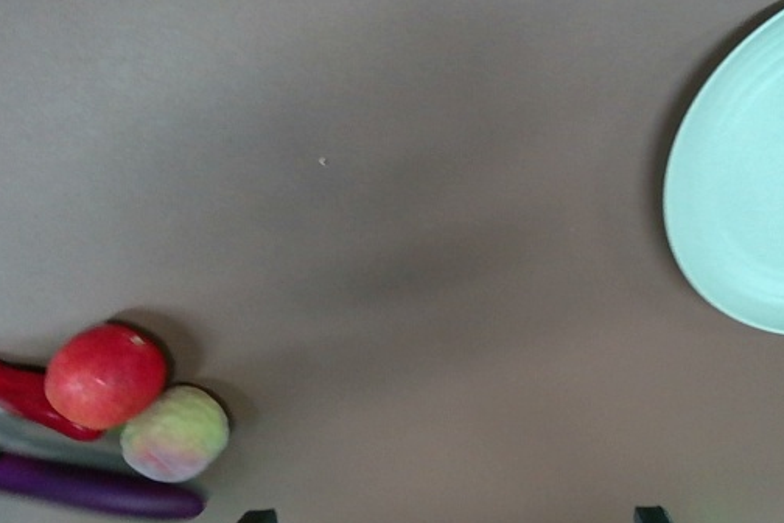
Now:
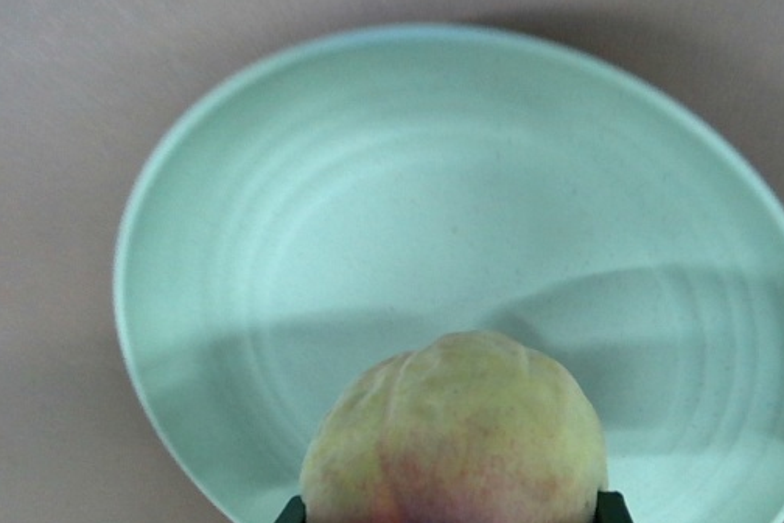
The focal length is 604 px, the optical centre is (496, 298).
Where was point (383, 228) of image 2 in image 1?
out of view
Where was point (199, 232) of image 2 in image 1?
[709, 109]
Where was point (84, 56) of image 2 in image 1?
[641, 24]
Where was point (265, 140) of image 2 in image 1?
[760, 47]
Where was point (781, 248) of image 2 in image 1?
out of view
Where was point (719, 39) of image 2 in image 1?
out of view
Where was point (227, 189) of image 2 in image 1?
[731, 80]
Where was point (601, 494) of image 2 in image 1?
on the gripper
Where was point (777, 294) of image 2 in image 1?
out of view
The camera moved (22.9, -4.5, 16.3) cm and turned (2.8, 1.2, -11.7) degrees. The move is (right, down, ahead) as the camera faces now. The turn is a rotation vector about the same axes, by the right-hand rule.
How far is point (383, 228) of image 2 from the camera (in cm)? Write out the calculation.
Match in image 1: out of view, so can't triangulate
Depth ≈ 19.0 cm
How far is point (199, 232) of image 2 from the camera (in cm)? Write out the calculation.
Match in image 1: (709, 109)
Lens distortion: small
Corrected for the turn = (709, 109) rotated by (-2.8, -1.2, 11.7) degrees = (723, 187)
Disparity in x = 723 − 199 = 524 px
Pixels from centre = 723 − 496 = 227 px
Depth = (focal length × move right − pixels from centre × move ahead) ÷ disparity = (604 × 22.9 − 227 × 16.3) ÷ 524 = (13831.6 − 3700.1) ÷ 524 = 10131.5 ÷ 524 = 19.3 cm
